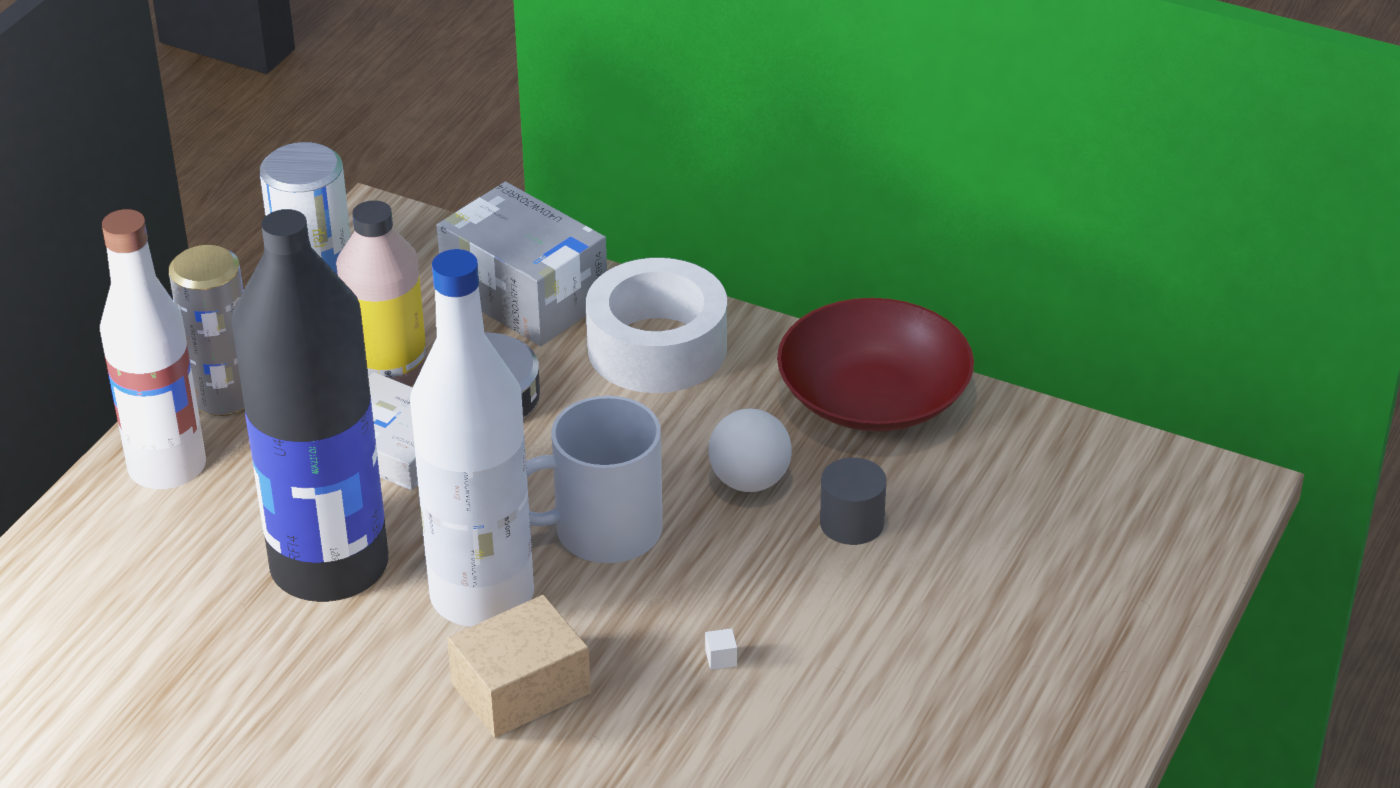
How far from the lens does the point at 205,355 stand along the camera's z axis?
6.831 ft

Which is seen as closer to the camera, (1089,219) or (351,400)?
(351,400)

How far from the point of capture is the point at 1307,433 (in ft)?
7.954

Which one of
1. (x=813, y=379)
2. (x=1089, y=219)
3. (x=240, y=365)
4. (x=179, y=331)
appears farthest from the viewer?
(x=1089, y=219)

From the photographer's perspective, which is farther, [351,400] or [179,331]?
[179,331]

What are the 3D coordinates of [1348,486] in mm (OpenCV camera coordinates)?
(583, 83, 2439)

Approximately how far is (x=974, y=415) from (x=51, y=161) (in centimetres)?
81.5

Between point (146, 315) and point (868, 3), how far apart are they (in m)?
0.734

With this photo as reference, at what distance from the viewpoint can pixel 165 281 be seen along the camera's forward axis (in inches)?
99.24

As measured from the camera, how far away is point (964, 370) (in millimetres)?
2118

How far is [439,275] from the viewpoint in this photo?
1.774 m

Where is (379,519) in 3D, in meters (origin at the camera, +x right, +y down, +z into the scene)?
(-0.232, 0.091, 1.961)

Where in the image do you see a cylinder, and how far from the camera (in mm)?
(853, 501), 1983 mm

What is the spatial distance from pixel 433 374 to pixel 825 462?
0.382 metres

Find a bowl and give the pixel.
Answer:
[875, 363]

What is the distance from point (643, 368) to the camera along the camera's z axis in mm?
2129

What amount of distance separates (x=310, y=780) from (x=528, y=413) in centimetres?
39.5

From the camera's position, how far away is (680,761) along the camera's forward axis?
1851mm

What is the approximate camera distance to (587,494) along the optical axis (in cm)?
195.7
